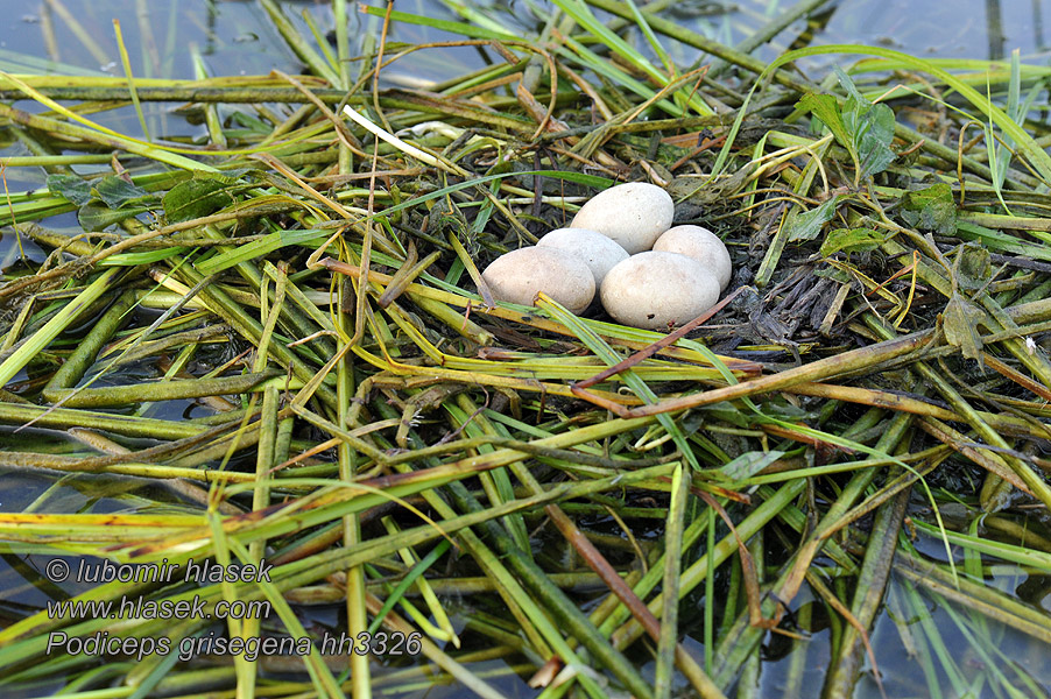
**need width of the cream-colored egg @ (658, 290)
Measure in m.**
That'd be about 0.032 m.

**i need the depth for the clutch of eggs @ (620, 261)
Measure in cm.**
It's 46.0 cm away.

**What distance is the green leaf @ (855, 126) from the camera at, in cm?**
Estimated at 46.4 cm.

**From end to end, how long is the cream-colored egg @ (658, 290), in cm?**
That's around 4.8 cm.

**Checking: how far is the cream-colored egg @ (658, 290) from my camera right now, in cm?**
The camera is 43.1 cm from the cream-colored egg @ (658, 290).

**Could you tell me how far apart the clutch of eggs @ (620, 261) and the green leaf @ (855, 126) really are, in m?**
~0.119 m

